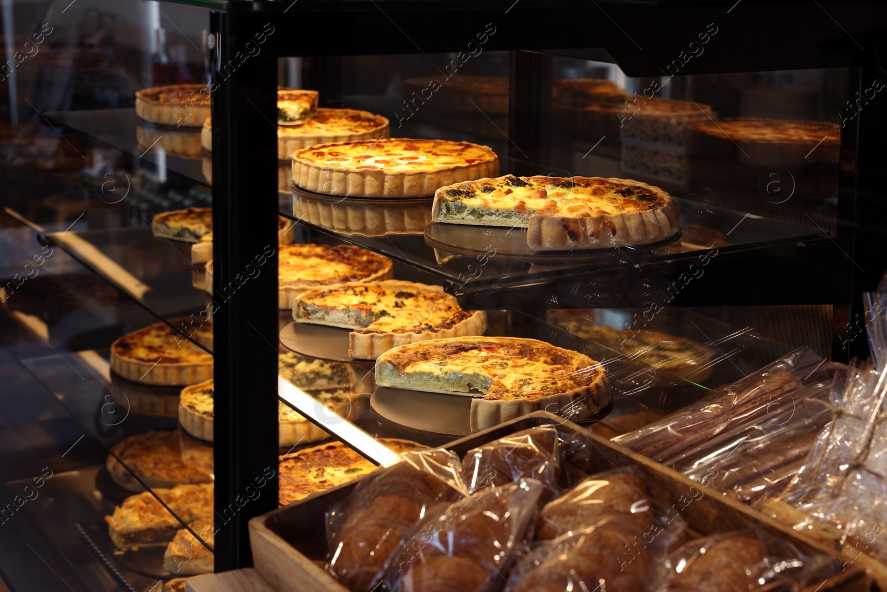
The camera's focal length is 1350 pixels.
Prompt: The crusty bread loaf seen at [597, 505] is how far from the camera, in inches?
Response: I'd say 44.6 inches.

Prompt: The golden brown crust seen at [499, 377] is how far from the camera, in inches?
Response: I'd say 63.4 inches.

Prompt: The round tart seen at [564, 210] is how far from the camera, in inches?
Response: I'd say 59.8 inches.

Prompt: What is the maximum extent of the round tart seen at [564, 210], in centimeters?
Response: Approximately 28.3 centimeters.

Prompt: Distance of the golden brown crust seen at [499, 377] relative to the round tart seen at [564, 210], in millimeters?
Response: They're about 224 millimeters apart.

